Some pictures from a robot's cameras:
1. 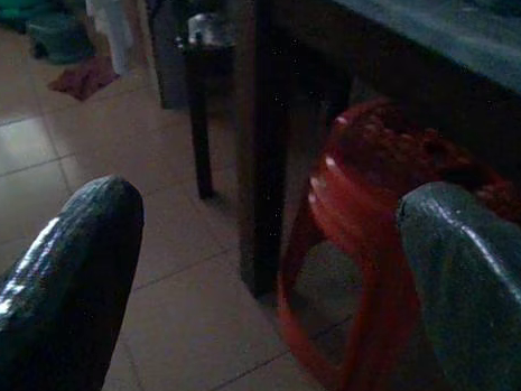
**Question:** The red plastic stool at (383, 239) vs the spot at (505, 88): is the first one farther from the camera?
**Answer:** yes

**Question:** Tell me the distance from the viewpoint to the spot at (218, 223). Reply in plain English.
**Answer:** Along the camera's viewing axis, the spot at (218, 223) is 40.8 inches out.

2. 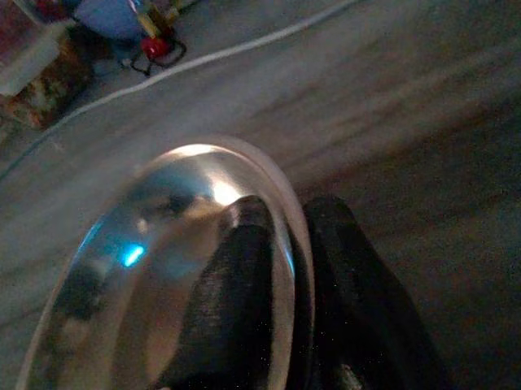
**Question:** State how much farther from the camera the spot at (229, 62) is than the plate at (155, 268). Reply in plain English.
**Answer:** The spot at (229, 62) is more remote from the camera than the plate at (155, 268) by 3.8 inches.

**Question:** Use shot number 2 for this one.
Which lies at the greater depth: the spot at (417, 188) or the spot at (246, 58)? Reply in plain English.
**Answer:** Checking the spot at (417, 188) against the spot at (246, 58), the farther from the camera turns out to be the spot at (246, 58).

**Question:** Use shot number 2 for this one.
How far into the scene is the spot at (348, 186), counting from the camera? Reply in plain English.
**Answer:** The camera sees the spot at (348, 186) at a depth of 5.2 inches.

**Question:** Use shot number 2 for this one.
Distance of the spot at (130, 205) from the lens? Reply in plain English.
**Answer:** From the look of it, the spot at (130, 205) is 6.5 inches from the camera.

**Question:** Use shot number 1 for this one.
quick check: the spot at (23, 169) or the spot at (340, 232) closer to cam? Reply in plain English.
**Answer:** Of the spot at (340, 232) and the spot at (23, 169), the one nearer the lens is the spot at (340, 232).

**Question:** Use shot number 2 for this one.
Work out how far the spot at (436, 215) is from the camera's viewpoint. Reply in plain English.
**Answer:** The distance from the camera to the spot at (436, 215) is 4.3 inches.

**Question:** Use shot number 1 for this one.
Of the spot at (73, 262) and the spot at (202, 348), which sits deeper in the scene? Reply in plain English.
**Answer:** Depth comparison of the spot at (73, 262) and the spot at (202, 348): the farther is the spot at (202, 348).

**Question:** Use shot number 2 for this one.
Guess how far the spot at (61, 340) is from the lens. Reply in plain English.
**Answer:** The spot at (61, 340) is at a depth of 5.6 inches.

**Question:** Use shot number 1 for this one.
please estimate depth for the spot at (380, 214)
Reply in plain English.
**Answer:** The depth of the spot at (380, 214) is 18.5 inches.

